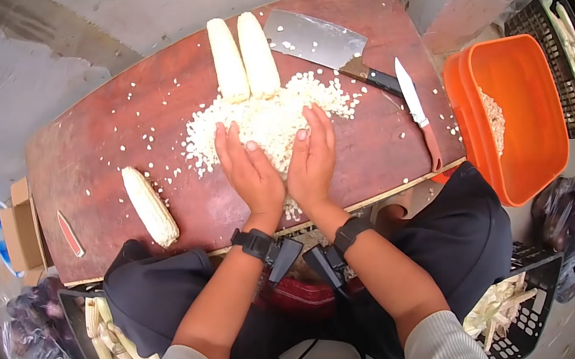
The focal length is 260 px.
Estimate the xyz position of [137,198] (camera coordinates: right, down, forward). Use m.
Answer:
(-0.251, 0.033, 0.391)

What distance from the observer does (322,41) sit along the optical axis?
411 millimetres

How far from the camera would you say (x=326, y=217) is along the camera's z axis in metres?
0.362

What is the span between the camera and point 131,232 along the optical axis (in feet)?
1.450

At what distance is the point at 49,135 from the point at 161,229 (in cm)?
40.2

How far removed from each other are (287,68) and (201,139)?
0.623 ft

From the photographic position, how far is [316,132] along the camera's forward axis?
1.180 feet

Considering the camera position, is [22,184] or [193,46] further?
[22,184]

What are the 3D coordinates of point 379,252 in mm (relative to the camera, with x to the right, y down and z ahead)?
(115, 89, 303)

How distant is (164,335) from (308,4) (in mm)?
588

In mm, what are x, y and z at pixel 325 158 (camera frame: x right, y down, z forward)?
(52, -29, 359)

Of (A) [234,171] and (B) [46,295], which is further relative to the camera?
(B) [46,295]

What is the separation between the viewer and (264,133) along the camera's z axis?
0.385m

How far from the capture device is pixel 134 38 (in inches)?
15.09

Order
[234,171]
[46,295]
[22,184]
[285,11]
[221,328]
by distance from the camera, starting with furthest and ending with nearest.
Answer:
[46,295] → [22,184] → [285,11] → [234,171] → [221,328]

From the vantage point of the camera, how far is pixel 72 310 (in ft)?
1.734

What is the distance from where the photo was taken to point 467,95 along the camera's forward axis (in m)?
0.367

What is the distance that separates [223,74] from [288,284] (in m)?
0.439

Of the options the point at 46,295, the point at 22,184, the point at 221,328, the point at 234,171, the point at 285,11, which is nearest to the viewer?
the point at 221,328

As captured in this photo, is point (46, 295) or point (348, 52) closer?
point (348, 52)

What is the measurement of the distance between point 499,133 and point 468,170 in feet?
1.372

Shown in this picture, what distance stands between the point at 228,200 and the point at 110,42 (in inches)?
14.75

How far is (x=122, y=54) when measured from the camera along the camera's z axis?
1.328ft
